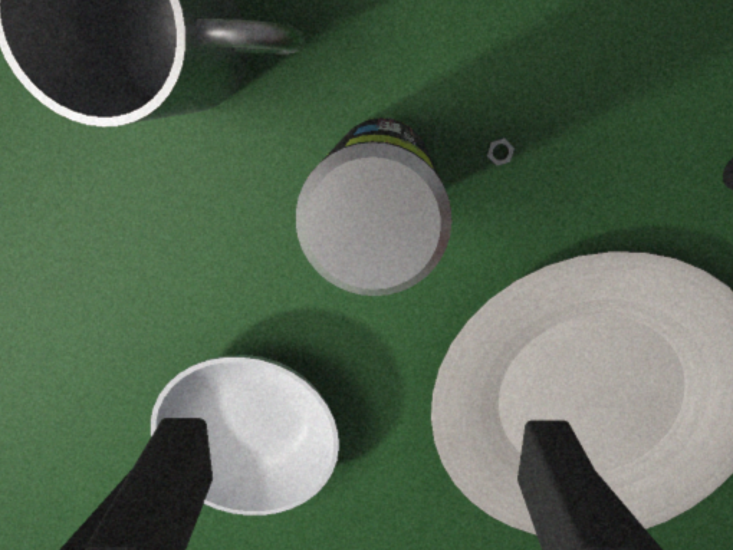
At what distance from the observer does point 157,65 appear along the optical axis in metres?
0.296

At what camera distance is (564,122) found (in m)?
0.299

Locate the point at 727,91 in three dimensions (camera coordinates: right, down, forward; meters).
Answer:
(0.190, -0.096, 0.289)

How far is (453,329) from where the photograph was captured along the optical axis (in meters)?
0.342

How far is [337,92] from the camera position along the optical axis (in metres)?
0.300

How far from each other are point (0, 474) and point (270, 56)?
0.346 metres

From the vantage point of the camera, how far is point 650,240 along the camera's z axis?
0.317 metres

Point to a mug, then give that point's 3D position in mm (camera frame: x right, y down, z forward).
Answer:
(124,33), at (-124, -123, 292)

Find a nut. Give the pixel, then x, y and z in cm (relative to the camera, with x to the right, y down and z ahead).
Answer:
(508, 152), at (7.7, -6.6, 30.1)

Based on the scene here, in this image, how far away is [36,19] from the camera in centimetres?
22.9

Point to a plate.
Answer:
(610, 372)

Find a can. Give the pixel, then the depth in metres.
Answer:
(374,211), 0.183 metres

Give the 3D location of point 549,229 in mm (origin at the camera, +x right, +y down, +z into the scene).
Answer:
(106, -26, 318)

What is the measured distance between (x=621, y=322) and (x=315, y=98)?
0.727ft

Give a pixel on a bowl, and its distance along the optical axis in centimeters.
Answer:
[256, 431], 36.9 centimeters

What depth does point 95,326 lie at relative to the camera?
0.353 meters

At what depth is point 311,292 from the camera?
33.8cm
